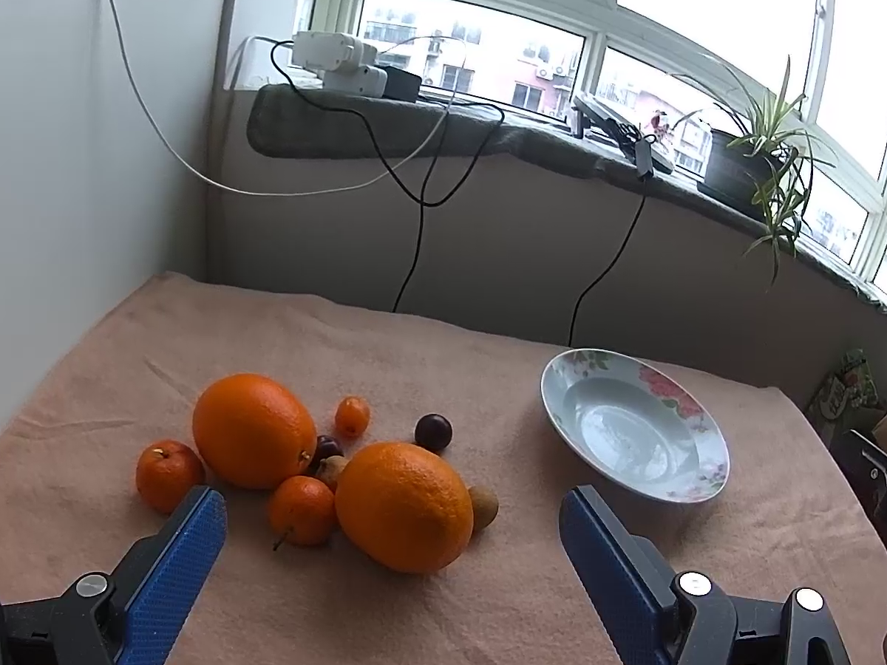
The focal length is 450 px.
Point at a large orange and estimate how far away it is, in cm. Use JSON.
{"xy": [403, 505], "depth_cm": 19.3}
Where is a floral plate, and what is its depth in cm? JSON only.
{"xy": [624, 419], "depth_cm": 35.7}
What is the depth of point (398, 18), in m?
0.993
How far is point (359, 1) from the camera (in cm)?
93.6
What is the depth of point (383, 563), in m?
0.205
